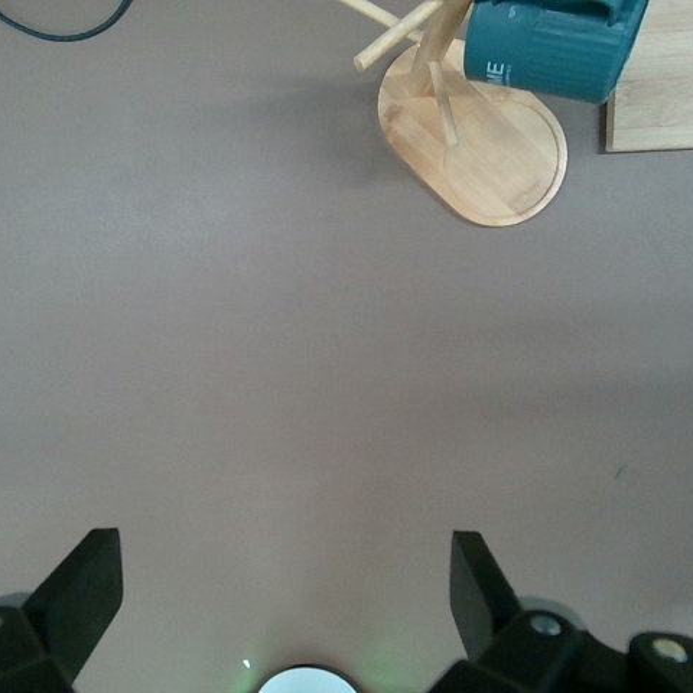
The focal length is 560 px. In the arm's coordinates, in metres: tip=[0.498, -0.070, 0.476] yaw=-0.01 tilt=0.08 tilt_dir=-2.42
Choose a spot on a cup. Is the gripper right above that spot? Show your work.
Cup: pixel (555, 49)
Where the gripper would land: (336, 347)
Error right in the image: about 0.149 m
Error up in the image: about 0.223 m
Image right, in the arm's axes = (cos(yaw), sin(yaw)) = (cos(-0.01), sin(-0.01)) = (1.000, -0.010)
Image up, in the arm's axes = (-sin(yaw), cos(yaw)) = (0.010, 1.000)
Move = error right * image right + error up * image up = 0.149 * (1.000, -0.010) + 0.223 * (0.010, 1.000) = (0.151, 0.222) m
Goal = tip + move = (0.498, -0.070) + (0.151, 0.222) = (0.649, 0.152) m
Distance to move = sqrt(0.151^2 + 0.222^2) = 0.268 m
Lined up (within 0.02 m)? 0.268 >= 0.02, so no
